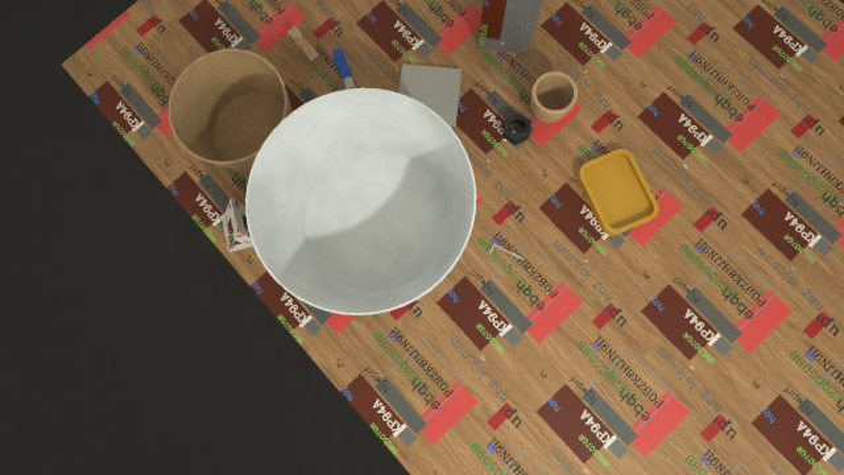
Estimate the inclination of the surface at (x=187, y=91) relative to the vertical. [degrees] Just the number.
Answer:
9
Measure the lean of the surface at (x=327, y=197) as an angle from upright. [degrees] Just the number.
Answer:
90
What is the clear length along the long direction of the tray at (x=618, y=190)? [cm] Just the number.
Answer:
8.3
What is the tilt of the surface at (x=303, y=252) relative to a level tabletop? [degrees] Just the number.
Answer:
67
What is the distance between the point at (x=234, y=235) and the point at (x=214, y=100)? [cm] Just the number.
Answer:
18.5
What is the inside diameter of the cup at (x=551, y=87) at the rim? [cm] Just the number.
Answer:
4.4
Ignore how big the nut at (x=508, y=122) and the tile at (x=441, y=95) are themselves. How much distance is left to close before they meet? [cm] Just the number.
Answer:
6.0
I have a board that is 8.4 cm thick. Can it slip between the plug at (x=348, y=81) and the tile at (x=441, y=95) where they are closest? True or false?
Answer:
false
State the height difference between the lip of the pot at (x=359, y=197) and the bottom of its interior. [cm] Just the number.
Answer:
11.7
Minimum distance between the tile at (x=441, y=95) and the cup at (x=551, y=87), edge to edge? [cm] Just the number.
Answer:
9.0
